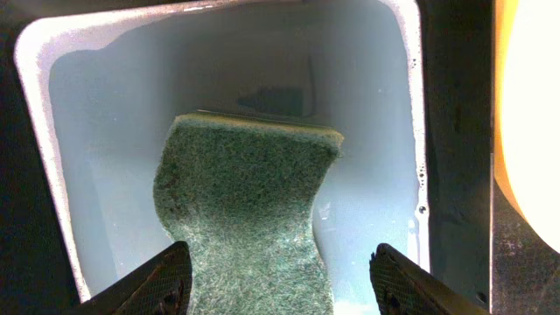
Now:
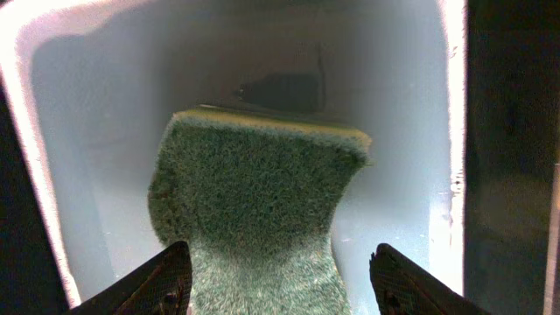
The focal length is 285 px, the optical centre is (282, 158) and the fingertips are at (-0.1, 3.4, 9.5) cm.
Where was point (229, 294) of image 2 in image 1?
[224, 273]
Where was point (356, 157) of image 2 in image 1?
[330, 151]
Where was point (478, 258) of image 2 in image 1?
[439, 239]
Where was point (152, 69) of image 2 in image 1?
[157, 78]
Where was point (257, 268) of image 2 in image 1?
[248, 248]
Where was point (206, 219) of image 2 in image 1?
[203, 206]
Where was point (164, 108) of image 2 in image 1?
[166, 110]
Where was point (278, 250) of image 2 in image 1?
[266, 232]
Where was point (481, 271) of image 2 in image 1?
[442, 250]
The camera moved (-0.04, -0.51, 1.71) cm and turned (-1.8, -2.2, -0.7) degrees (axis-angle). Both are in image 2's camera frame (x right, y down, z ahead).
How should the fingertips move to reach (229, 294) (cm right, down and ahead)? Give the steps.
Same point in image 1: (224, 273)
Lens distortion: small
Corrected for the turn = (224, 273) rotated by (1.8, 2.2, 0.7) degrees = (235, 261)
Parallax in y = 261 − 294 = -33 px
Pixels from centre = 261 − 158 = 103 px
Depth = (focal length × move down − pixels from centre × move ahead) ÷ parallax = (285 × (-0.51) − 103 × 1.71) ÷ (-33) = (-145.35 − 176.13) ÷ (-33) = -321.48 ÷ (-33) = 9.7 cm
Right of the camera = (x − centre x) × depth ÷ focal length = (229 − 282) × 9.7 ÷ 285 = -1.8 cm
Down from the camera = (y − centre y) × depth ÷ focal length = (294 − 158) × 9.7 ÷ 285 = 4.6 cm
From the fingertips = (right, down, depth) − fingertips = (-1.8, 4.6, 9.7) − (-0.1, 3.4, 9.5) = (-1.7, 1.2, 0.2) cm
Is that point where the fingertips would close? maybe
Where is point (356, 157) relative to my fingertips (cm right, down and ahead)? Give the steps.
Same point in image 1: (330, 151)
Lens distortion: small
Corrected for the turn = (330, 151) rotated by (1.8, 2.2, 0.7) degrees = (342, 143)
Parallax in x = 342 − 356 = -14 px
Pixels from centre = 342 − 282 = 60 px
Depth = (focal length × move right − pixels from centre × move ahead) ÷ parallax = (285 × (-0.04) − 60 × 1.71) ÷ (-14) = (-11.4 − 102.6) ÷ (-14) = -114 ÷ (-14) = 8.1 cm
Right of the camera = (x − centre x) × depth ÷ focal length = (356 − 282) × 8.1 ÷ 285 = 2.1 cm
Down from the camera = (y − centre y) × depth ÷ focal length = (157 − 158) × 8.1 ÷ 285 = 0.0 cm
From the fingertips = (right, down, depth) − fingertips = (2.1, 0.0, 8.1) − (-0.1, 3.4, 9.5) = (2.2, -3.4, -1.4) cm
Is that point where the fingertips would close? no
